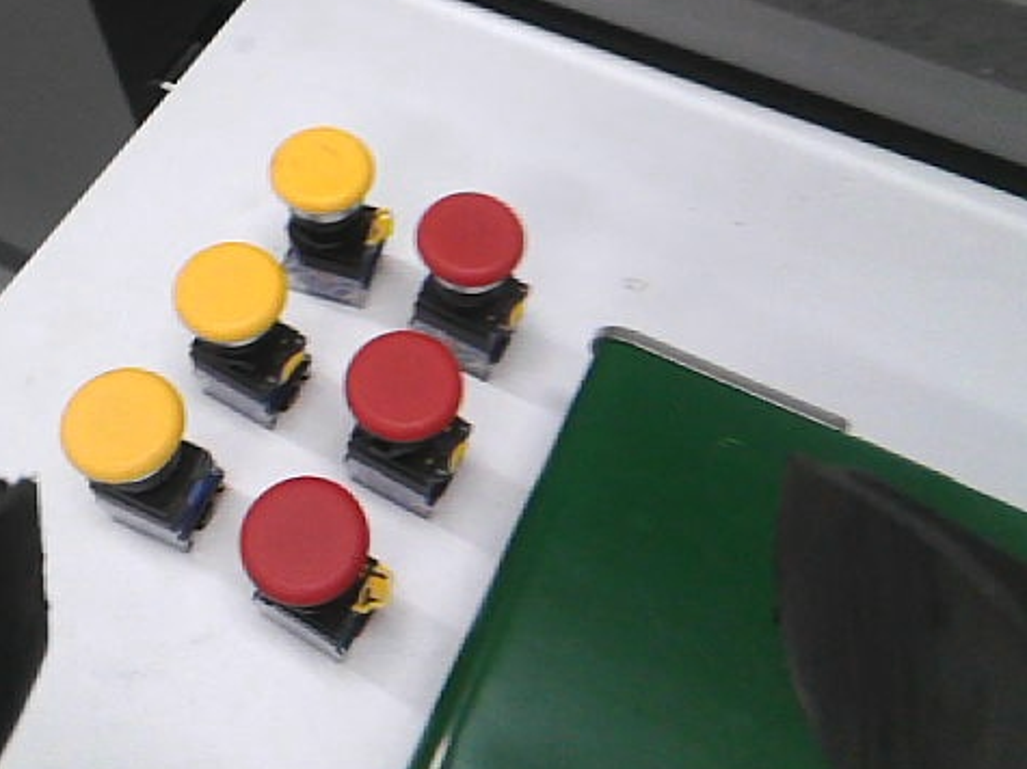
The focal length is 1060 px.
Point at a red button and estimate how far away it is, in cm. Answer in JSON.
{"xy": [303, 541], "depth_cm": 30.5}
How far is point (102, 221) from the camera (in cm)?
45.5
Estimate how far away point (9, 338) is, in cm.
42.5
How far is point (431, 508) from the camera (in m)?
0.377
